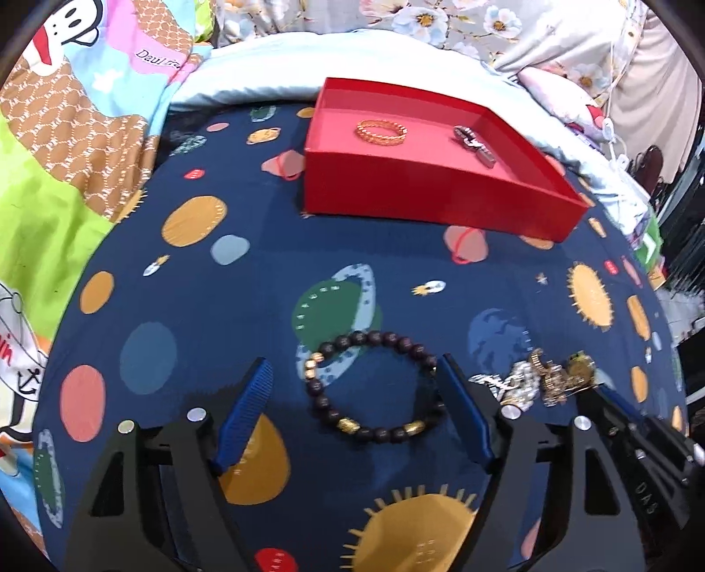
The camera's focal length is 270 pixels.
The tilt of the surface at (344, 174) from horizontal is 87°.
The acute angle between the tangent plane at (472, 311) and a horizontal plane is 0°.
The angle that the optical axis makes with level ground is 55°.
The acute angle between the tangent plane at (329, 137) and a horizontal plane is 2°.
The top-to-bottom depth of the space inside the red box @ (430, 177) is 5 cm.
